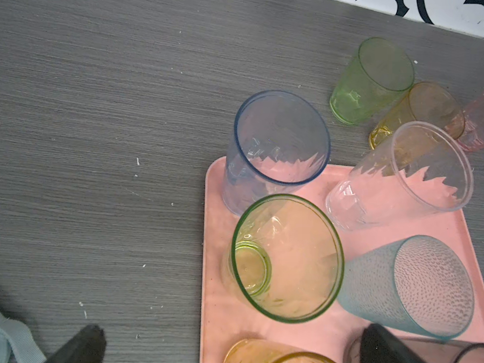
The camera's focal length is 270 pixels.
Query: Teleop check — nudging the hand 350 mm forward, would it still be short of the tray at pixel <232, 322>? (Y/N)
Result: N
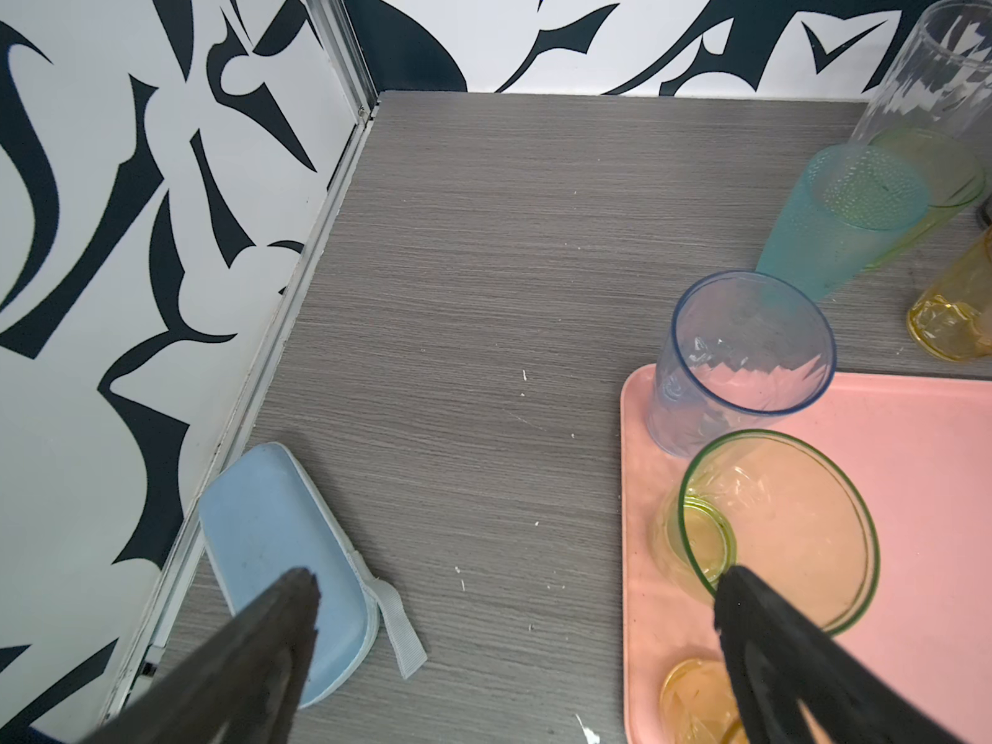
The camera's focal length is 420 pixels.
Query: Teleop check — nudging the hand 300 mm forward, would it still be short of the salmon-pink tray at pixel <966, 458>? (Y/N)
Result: N
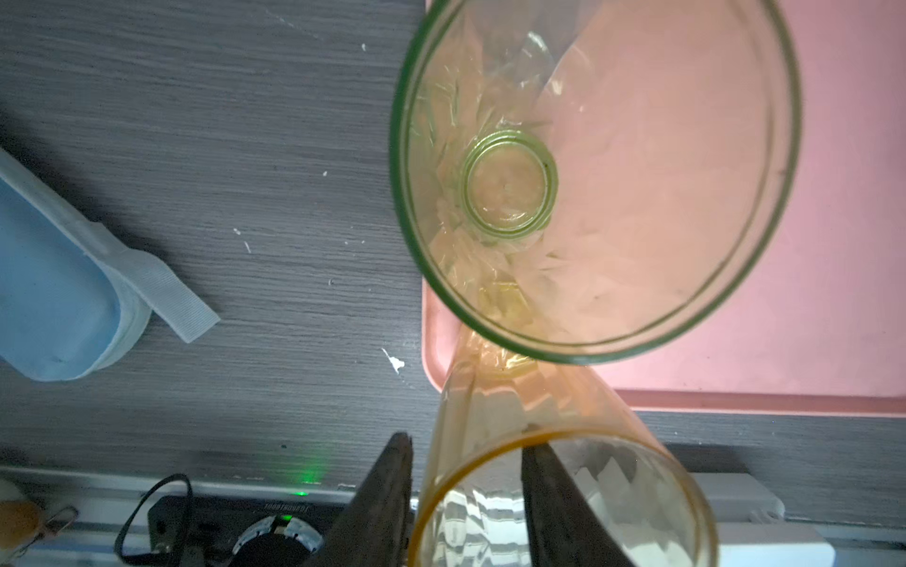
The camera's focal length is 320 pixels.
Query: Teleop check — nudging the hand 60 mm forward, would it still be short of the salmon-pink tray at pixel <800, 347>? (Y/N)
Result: Y
